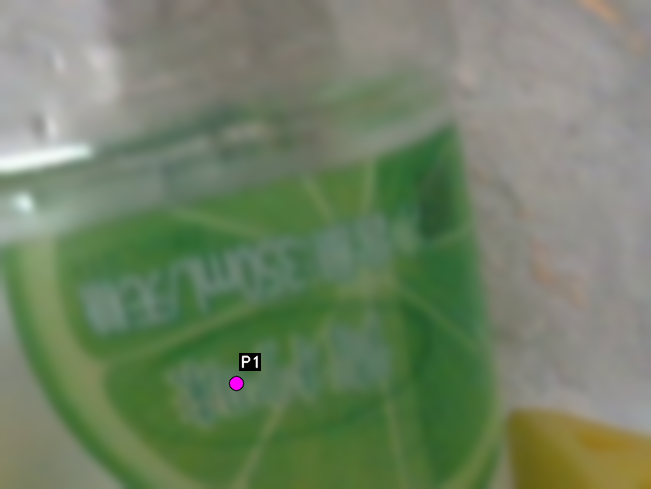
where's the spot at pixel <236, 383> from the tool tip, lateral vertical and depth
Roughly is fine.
0.00 meters to the left, 0.03 meters up, 0.03 meters back.
